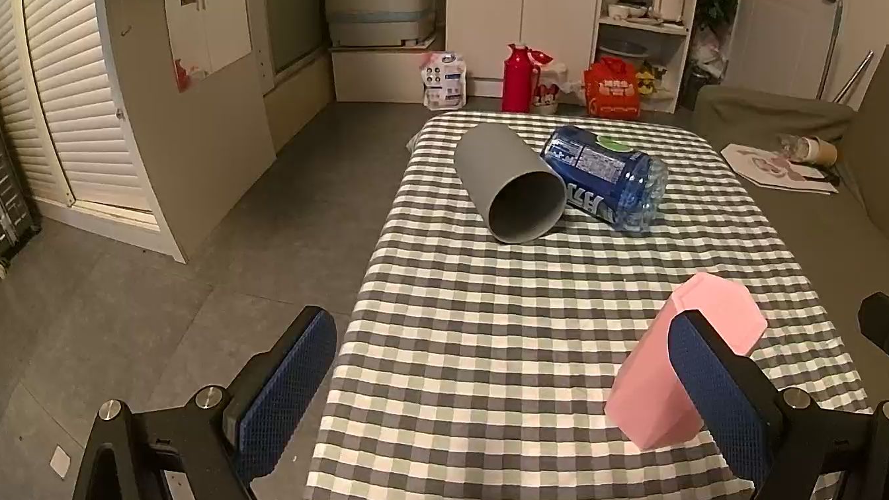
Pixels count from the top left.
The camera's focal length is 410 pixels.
### What's the biggest dimension of the grey cylindrical tumbler located at (524, 213)? Roughly is fine. Reply in plain English.
It's 111 millimetres long.

### Would the grey cylindrical tumbler located at (524, 213) make it through a 200 millimetres-wide passage?
yes

### How far apart, point to point, are the pink hexagonal cup located at (649, 404) and the grey cylindrical tumbler located at (524, 213)? Roughly is fine. Reply in plain English.
It comes to 210 millimetres.

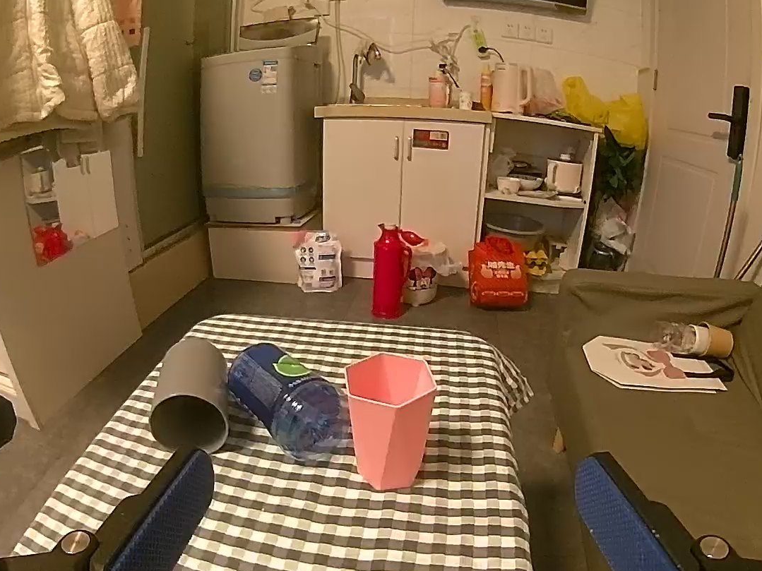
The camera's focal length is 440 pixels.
### What's the biggest dimension of the pink hexagonal cup located at (387, 385)? Roughly is fine. Reply in plain English.
It's 107 millimetres long.

### Would the pink hexagonal cup located at (387, 385) make it through a 30 millimetres-wide passage?
no

### How far apart, point to point, are the pink hexagonal cup located at (387, 385) and the grey cylindrical tumbler located at (191, 416)? Roughly is fine. Reply in plain English.
It comes to 198 millimetres.

